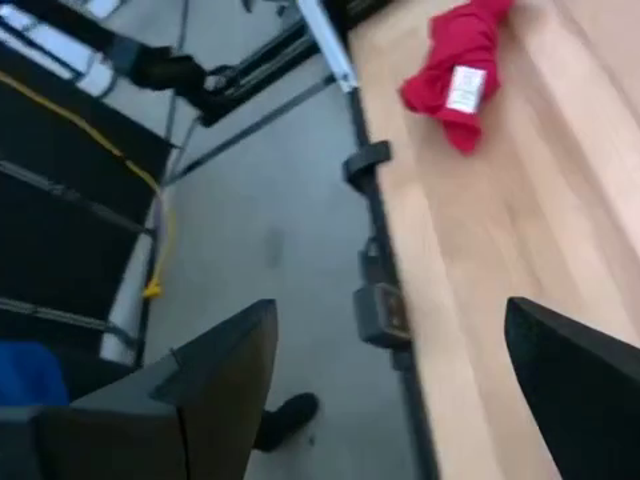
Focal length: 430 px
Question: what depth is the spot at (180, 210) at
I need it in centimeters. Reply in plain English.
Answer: Measured from the camera, the spot at (180, 210) is 227.8 cm away.

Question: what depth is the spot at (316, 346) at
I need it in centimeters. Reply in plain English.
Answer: Measured from the camera, the spot at (316, 346) is 144.7 cm away.

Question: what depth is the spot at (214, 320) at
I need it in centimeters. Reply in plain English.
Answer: Measured from the camera, the spot at (214, 320) is 178.8 cm away.

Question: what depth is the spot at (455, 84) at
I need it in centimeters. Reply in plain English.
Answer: Measured from the camera, the spot at (455, 84) is 39.3 cm away.

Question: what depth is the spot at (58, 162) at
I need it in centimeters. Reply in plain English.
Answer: Measured from the camera, the spot at (58, 162) is 208.7 cm away.

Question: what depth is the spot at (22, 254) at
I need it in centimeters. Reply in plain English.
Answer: Measured from the camera, the spot at (22, 254) is 195.3 cm away.

